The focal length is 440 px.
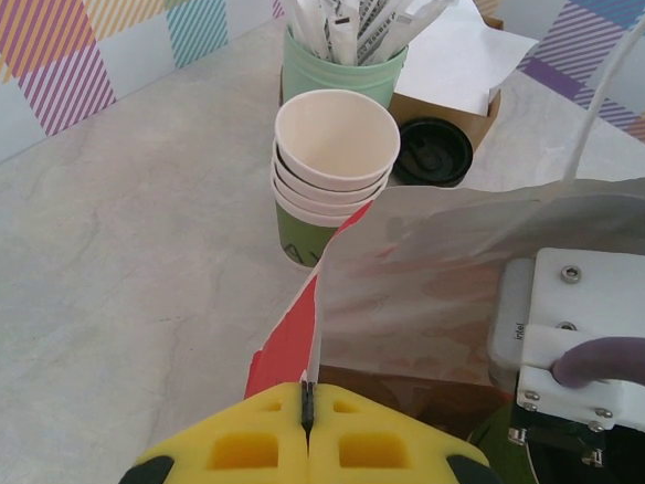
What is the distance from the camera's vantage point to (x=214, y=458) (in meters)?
0.067

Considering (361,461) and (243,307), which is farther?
(243,307)

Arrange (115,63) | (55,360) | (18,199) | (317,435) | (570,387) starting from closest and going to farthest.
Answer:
(317,435) < (570,387) < (55,360) < (18,199) < (115,63)

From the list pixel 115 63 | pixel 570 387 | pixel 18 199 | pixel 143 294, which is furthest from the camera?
pixel 115 63

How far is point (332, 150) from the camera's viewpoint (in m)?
0.352

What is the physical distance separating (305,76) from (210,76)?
9.22 inches

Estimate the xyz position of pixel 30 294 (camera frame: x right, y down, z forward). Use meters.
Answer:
(-0.258, 0.046, 0.369)

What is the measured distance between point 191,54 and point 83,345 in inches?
15.00

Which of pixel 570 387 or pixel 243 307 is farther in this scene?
pixel 243 307

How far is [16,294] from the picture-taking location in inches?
14.47

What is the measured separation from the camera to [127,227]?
418mm

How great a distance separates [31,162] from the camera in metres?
0.440

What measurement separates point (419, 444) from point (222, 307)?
34.0 cm

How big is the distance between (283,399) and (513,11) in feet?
2.503

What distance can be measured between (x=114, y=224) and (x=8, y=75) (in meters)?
0.165

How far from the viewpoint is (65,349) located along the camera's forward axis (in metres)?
0.350

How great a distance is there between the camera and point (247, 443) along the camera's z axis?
0.071 m

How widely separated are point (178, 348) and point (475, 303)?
0.890 ft

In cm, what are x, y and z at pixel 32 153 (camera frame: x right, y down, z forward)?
(-30.9, -9.5, 44.7)

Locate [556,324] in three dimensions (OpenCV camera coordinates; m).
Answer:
(0.066, 0.023, 0.124)

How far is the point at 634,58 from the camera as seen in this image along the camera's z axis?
0.610m

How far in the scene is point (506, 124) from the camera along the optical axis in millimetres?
575

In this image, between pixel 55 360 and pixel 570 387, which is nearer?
pixel 570 387
